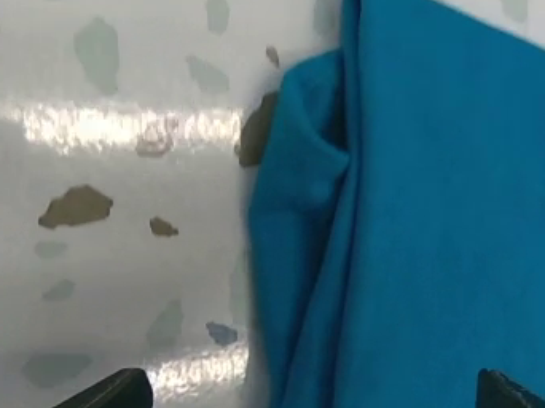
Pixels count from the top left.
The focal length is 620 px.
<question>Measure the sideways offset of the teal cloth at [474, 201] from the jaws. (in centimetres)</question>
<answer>I'd say 5.4 cm right.</answer>
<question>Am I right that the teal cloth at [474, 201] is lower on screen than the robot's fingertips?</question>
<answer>No.</answer>
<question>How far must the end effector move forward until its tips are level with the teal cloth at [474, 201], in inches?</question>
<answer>Still 3.3 in.</answer>
